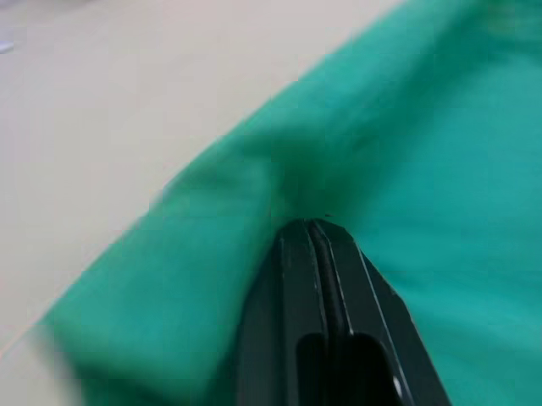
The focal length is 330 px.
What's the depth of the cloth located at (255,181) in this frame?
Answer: 0.086 m.
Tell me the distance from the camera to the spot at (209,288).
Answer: 0.068 m.
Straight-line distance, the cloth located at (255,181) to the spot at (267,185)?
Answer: 0.003 m.
